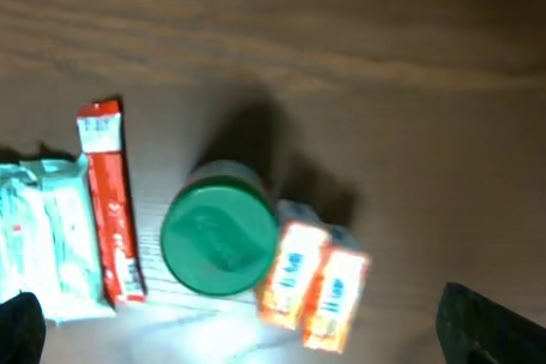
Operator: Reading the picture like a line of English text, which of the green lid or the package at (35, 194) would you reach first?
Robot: the package
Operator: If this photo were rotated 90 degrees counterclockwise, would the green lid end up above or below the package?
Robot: above
